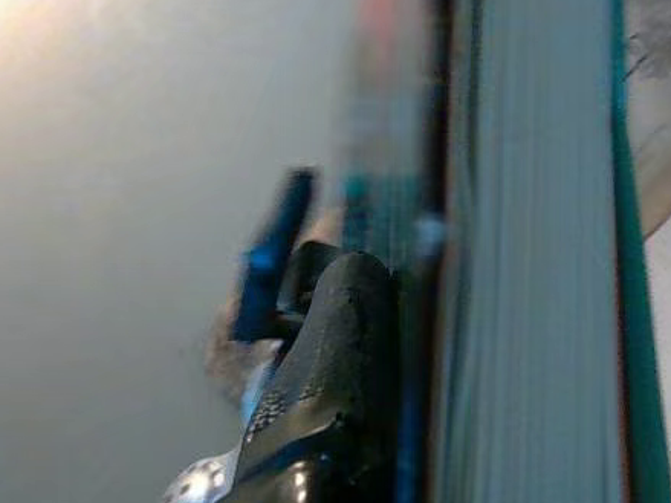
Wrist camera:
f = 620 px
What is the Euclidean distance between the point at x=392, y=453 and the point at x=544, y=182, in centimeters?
3.4 centimeters

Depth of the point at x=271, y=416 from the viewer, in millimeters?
68 millimeters

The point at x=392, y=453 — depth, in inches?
2.6 inches

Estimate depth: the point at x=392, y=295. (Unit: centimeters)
8.1 centimeters

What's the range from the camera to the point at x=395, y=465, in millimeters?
66 millimeters

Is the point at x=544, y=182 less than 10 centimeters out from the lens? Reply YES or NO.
YES

